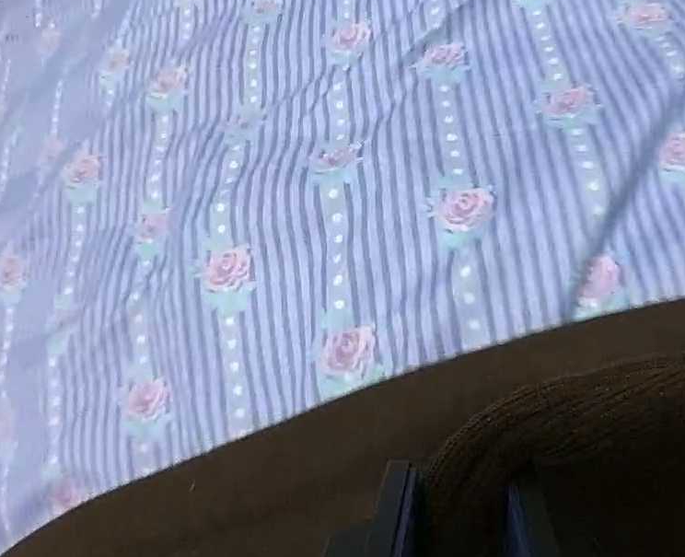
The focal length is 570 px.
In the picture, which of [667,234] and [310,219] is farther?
[310,219]

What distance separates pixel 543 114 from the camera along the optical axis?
21.6cm

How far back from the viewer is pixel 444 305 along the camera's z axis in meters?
0.20

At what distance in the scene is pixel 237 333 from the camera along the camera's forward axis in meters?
0.22

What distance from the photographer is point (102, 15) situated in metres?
0.36

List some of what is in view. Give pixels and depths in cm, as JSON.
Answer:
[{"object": "bed sheet", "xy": [362, 60], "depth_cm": 25.8}]

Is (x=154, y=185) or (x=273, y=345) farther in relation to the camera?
(x=154, y=185)

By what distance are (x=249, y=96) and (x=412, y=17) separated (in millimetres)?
88

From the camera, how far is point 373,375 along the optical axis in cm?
19.9

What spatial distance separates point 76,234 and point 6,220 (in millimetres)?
79

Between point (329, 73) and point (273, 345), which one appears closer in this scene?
point (273, 345)

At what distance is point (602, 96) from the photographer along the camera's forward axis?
0.688ft

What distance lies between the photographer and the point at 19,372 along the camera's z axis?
263 millimetres

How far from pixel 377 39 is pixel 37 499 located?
0.27 m

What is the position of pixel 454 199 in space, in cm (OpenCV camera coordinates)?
(4.2, -3.0, 21.4)

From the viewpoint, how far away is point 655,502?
10.9 centimetres

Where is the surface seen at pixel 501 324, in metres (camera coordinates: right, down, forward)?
(0.054, 0.016, 0.190)

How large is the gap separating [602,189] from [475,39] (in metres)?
0.10
